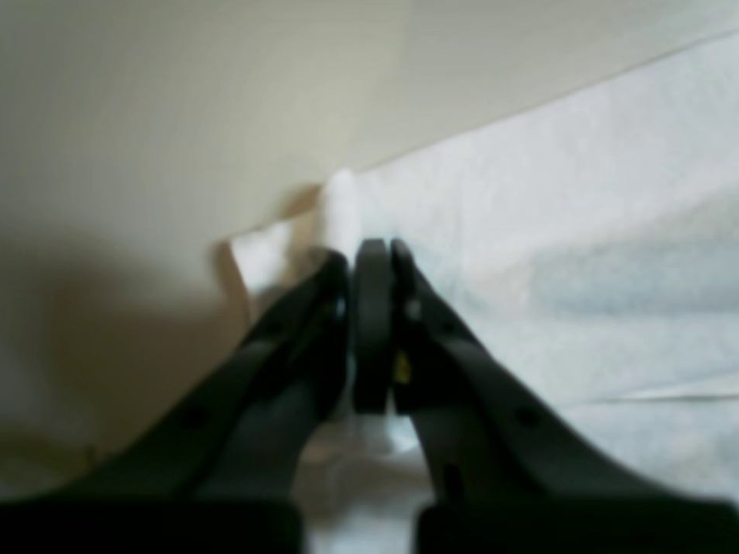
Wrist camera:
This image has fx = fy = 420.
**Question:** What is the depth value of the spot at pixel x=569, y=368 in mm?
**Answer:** 130

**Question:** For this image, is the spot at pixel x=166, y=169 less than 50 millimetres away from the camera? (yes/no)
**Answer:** no

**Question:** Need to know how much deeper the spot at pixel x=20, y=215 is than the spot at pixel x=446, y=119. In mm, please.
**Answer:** 27

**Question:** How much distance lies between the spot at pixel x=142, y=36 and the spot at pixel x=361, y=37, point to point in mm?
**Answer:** 63

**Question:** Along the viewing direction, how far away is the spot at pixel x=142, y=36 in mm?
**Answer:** 117

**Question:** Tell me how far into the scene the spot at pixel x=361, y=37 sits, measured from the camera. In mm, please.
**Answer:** 107

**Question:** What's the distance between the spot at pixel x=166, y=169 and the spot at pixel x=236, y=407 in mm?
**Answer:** 89

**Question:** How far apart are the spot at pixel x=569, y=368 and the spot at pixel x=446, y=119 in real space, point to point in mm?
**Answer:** 84

